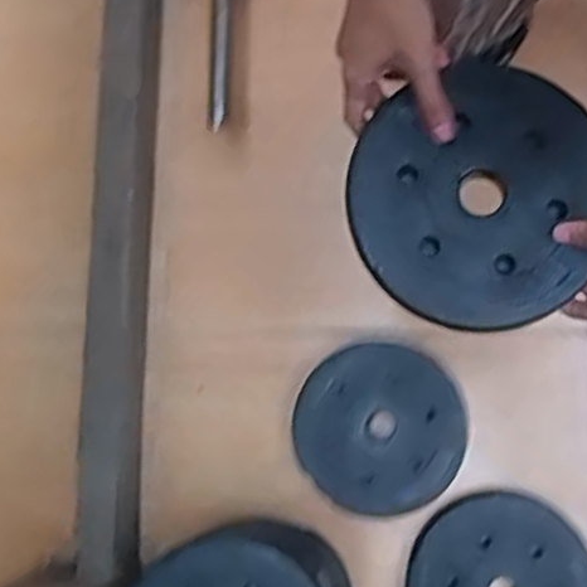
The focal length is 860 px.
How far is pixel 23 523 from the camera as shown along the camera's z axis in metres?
1.000

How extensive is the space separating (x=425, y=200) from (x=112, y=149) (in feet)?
1.610

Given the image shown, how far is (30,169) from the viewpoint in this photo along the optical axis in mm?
1047

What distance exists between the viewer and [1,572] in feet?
3.235

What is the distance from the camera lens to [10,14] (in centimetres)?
108.9

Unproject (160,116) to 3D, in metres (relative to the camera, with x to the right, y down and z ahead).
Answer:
(-0.144, -0.197, 0.967)

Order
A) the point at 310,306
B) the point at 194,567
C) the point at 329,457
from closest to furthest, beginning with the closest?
the point at 194,567 → the point at 329,457 → the point at 310,306

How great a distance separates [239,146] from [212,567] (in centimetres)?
46.2

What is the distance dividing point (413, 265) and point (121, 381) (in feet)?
1.613

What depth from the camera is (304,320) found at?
0.961 m

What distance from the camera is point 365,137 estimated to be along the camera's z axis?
0.557 meters

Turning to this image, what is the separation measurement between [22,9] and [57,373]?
1.472 ft

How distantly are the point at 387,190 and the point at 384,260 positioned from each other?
0.149 ft

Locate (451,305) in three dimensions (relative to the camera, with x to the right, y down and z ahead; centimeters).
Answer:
(10.2, 0.8, 53.9)

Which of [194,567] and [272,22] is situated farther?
[272,22]

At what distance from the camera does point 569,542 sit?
868 mm

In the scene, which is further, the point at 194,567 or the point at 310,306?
the point at 310,306

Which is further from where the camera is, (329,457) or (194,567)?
(329,457)

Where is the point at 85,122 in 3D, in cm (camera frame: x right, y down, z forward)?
(-24.4, -20.4, 105.1)

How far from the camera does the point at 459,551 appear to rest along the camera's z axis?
881 millimetres

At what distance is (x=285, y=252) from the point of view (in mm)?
980

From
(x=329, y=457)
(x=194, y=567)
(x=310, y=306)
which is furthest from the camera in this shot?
(x=310, y=306)

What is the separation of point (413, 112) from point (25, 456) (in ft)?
2.197
